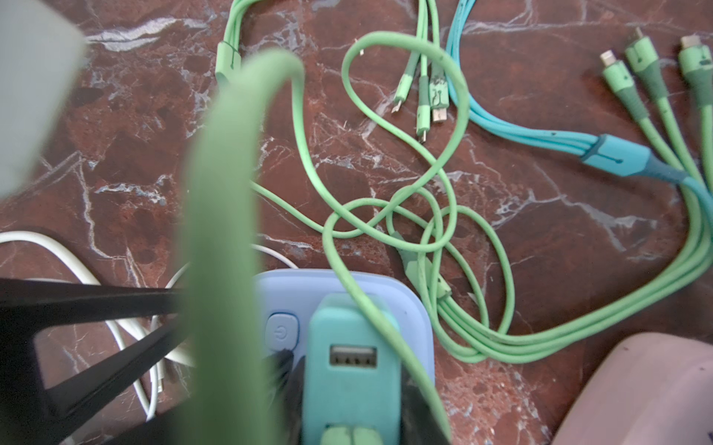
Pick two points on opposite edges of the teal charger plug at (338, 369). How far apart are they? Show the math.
True span: about 2.5 cm
Edges: (305, 369), (400, 369)
Span in pixels = 400 - 305 = 95 px
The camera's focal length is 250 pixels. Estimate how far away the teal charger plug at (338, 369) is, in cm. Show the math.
Distance from the camera = focal length * true span / span in pixels = 250 * 2.5 / 95 = 6.6 cm
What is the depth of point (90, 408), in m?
0.100
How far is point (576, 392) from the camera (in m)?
0.126
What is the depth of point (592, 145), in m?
0.128
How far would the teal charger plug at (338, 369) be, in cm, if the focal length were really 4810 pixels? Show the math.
Distance from the camera = focal length * true span / span in pixels = 4810 * 2.5 / 95 = 126.6 cm
